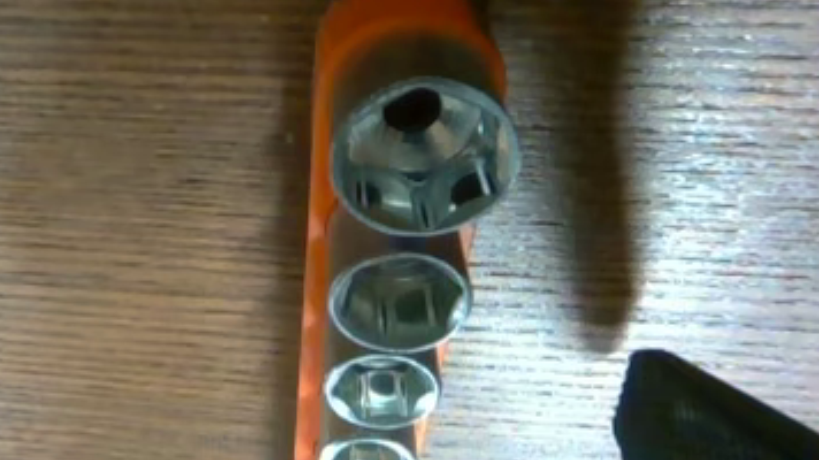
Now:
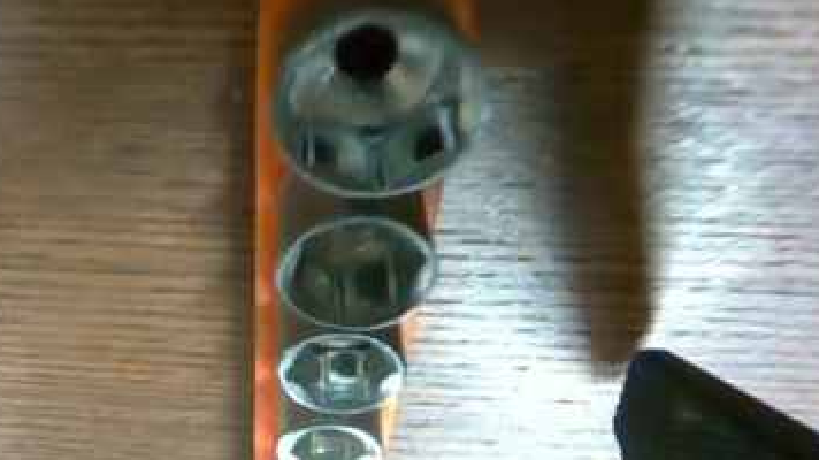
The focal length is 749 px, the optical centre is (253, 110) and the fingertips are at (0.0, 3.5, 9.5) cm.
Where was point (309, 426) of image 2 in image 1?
[350, 439]
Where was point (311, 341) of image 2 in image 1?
[355, 362]
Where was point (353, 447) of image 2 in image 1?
out of view
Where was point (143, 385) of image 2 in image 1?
[190, 399]
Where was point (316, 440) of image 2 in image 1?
[354, 453]
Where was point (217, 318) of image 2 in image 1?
[262, 338]
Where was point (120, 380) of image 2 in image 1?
[169, 394]
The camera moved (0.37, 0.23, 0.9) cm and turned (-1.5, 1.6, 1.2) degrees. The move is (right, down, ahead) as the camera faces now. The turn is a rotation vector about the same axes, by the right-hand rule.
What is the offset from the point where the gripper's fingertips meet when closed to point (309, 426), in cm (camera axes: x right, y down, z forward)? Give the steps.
Match in image 1: (350, 439)
Lens distortion: small
Corrected for the turn = (350, 439) rotated by (1.5, -1.6, -1.2) degrees = (334, 413)
Disparity in x = 334 - 309 = 25 px
Pixels from centre = 334 - 253 = 81 px
Depth = (focal length * move right - pixels from centre * move ahead) / disparity = (749 * 0.37 - 81 * 0.9) / 25 = (277.13 - 72.9) / 25 = 204.23 / 25 = 8.2 cm
Right of the camera = (x - centre x) * depth / focal length = (309 - 253) * 8.2 / 749 = 0.6 cm
Down from the camera = (y - centre y) * depth / focal length = (426 - 110) * 8.2 / 749 = 3.5 cm
Offset = (right, down, depth) - fingertips = (0.6, 3.5, 8.2) - (0.0, 3.5, 9.5) = (0.6, 0.0, -1.3) cm
Would closing now pinch that exact spot? yes
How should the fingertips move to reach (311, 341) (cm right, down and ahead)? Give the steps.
Match in image 1: (355, 362)
Lens distortion: small
Corrected for the turn = (355, 362) rotated by (1.5, -1.6, -1.2) degrees = (338, 338)
Disparity in x = 338 - 311 = 27 px
Pixels from centre = 338 - 253 = 85 px
Depth = (focal length * move right - pixels from centre * move ahead) / disparity = (749 * 0.37 - 85 * 0.9) / 27 = (277.13 - 76.5) / 27 = 200.63 / 27 = 7.4 cm
Right of the camera = (x - centre x) * depth / focal length = (311 - 253) * 7.4 / 749 = 0.6 cm
Down from the camera = (y - centre y) * depth / focal length = (341 - 110) * 7.4 / 749 = 2.3 cm
Offset = (right, down, depth) - fingertips = (0.6, 2.3, 7.4) - (0.0, 3.5, 9.5) = (0.6, -1.2, -2.1) cm
Would closing now pinch that exact spot? no
